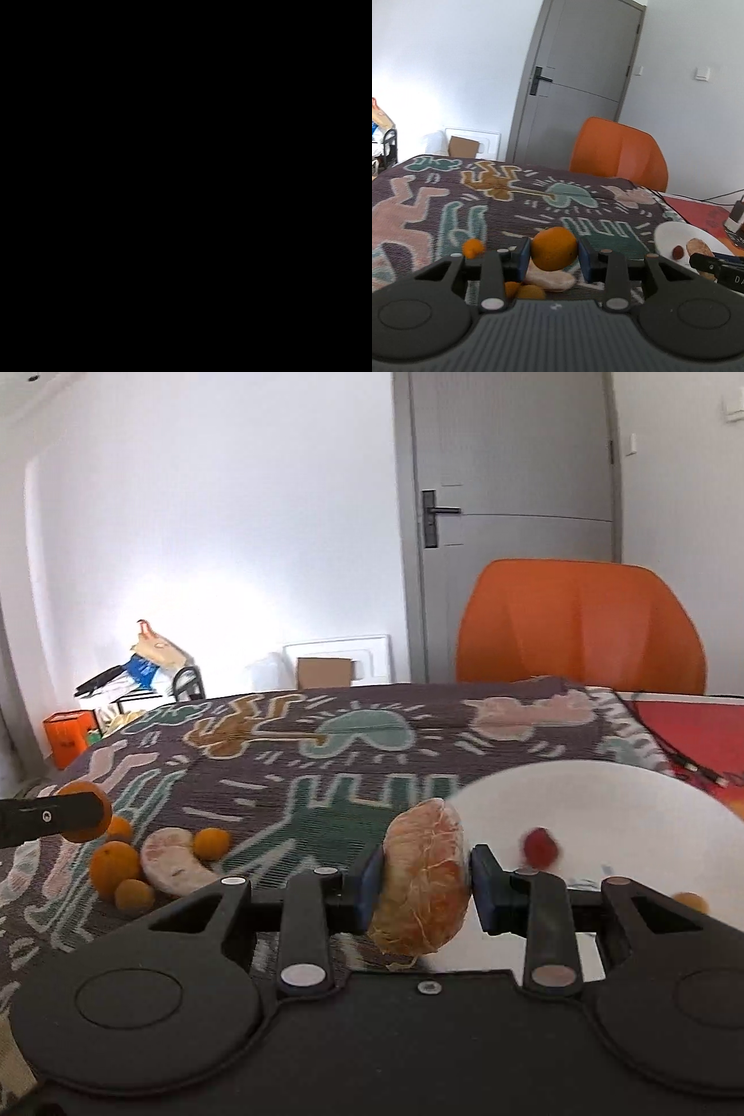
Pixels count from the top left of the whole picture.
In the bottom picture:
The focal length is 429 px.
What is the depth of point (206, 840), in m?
0.266
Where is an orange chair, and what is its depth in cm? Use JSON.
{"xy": [580, 629], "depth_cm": 75.9}
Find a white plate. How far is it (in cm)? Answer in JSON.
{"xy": [617, 795], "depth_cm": 26.8}
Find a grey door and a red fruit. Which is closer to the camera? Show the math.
Grey door: pixel (508, 515), depth ≈ 146.6 cm
Red fruit: pixel (540, 847), depth ≈ 23.7 cm
Depths: 23.7 < 146.6
Answer: red fruit
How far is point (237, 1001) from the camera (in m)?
0.047
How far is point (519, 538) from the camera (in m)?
1.507
